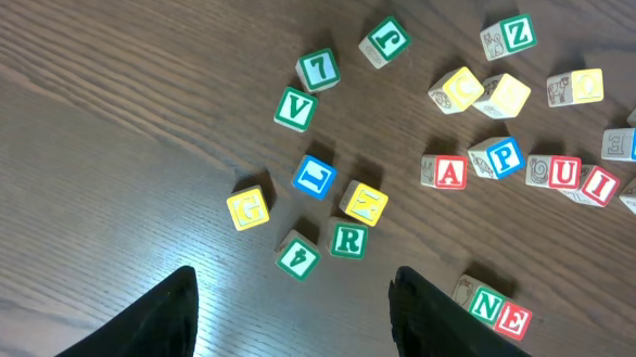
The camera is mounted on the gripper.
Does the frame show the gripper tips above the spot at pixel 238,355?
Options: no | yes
yes
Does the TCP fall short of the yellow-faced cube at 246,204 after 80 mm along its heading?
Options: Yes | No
Yes
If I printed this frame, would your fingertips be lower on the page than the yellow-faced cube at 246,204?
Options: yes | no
yes
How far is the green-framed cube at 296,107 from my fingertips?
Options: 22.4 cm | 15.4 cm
22.4 cm
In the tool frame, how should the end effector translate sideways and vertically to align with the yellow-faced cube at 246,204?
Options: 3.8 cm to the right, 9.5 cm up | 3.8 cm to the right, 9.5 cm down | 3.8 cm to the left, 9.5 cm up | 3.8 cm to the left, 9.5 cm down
3.8 cm to the left, 9.5 cm down
